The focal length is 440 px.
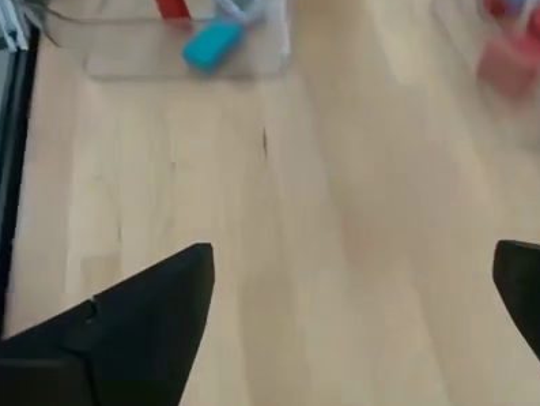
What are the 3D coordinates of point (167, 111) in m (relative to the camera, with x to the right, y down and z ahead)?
(-0.101, -0.093, 0.455)

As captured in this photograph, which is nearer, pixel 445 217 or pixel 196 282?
pixel 196 282

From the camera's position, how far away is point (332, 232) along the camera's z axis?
37.8cm

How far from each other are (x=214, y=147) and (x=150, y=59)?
140 millimetres

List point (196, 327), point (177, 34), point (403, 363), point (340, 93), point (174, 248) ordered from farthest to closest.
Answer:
point (177, 34) → point (340, 93) → point (174, 248) → point (403, 363) → point (196, 327)

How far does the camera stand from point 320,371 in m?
0.332

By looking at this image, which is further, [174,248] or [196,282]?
[174,248]

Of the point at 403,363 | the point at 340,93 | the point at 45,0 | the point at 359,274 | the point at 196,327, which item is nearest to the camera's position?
the point at 196,327

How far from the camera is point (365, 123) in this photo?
0.422 m

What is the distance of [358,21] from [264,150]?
0.636 feet

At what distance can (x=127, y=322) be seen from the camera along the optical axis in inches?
2.84

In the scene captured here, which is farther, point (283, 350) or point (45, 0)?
point (45, 0)

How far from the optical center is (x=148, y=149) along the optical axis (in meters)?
0.437

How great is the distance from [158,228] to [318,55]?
0.242 metres

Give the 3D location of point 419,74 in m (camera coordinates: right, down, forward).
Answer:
(0.154, -0.133, 0.439)

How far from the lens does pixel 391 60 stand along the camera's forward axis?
0.451 metres

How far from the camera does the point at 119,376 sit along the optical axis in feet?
0.231

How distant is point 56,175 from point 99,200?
0.056 m

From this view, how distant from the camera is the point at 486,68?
0.413m

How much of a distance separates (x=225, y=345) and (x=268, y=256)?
77 mm

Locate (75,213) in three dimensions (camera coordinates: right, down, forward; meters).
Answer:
(-0.173, 0.009, 0.418)

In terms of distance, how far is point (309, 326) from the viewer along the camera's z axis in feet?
1.139

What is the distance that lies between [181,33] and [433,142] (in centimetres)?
29.7
